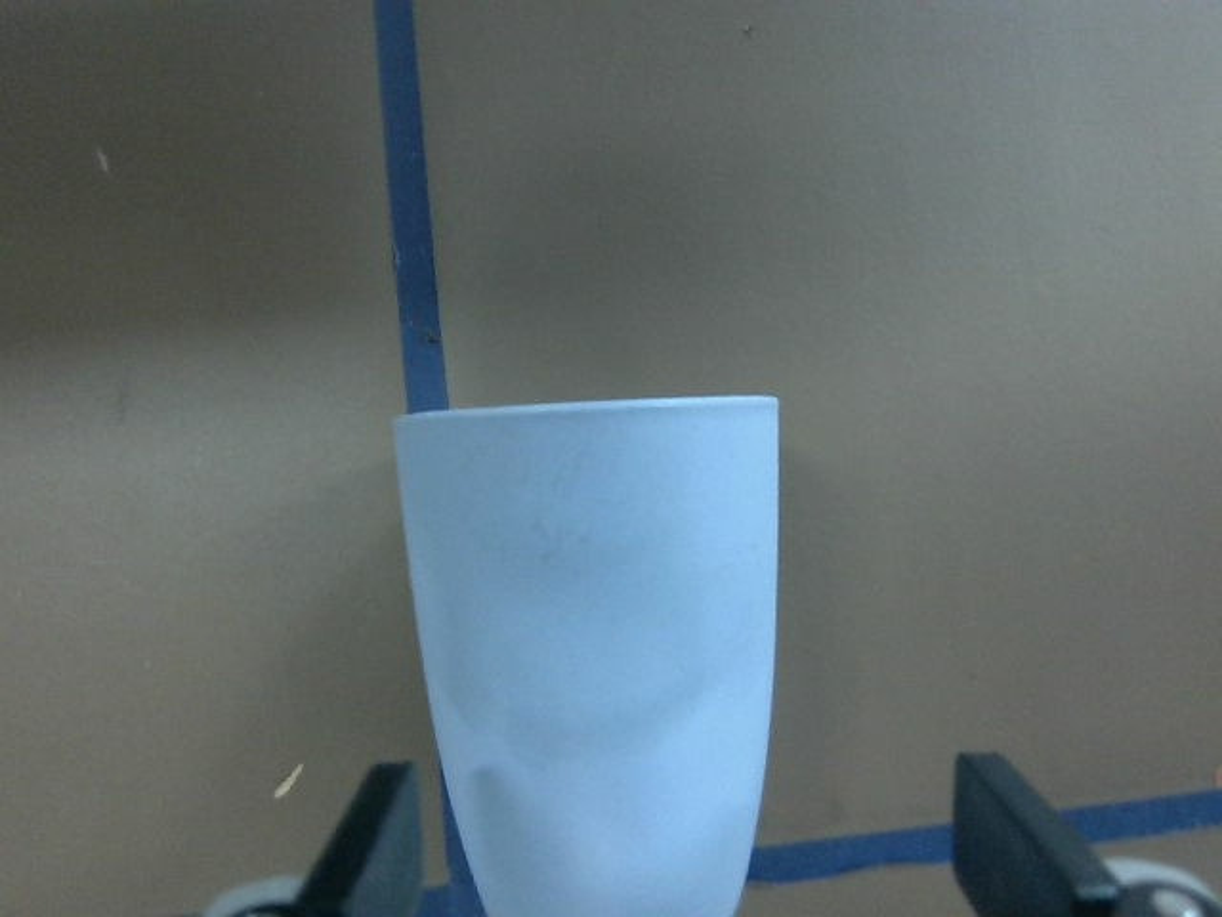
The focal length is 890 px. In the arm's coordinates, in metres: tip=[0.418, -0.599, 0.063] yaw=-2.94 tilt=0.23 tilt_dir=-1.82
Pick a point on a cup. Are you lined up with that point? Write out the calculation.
Cup: pixel (592, 539)
Spot straight below the gripper: (677, 775)
Gap right in the image: about -0.016 m
Gap up in the image: about 0.044 m
Image right, in the arm's axes = (cos(yaw), sin(yaw)) = (cos(-2.94), sin(-2.94)) = (-0.980, -0.200)
Image up, in the arm's axes = (-sin(yaw), cos(yaw)) = (0.200, -0.980)
Move = gap right * image right + gap up * image up = -0.016 * (-0.980, -0.200) + 0.044 * (0.200, -0.980) = (0.024, -0.040) m
New position = tip + move = (0.418, -0.599) + (0.024, -0.040) = (0.442, -0.639) m
Distance to move = sqrt(0.024^2 + (-0.040)^2) = 0.047 m
Lined up (within 0.02 m)? 0.047 >= 0.02, so no
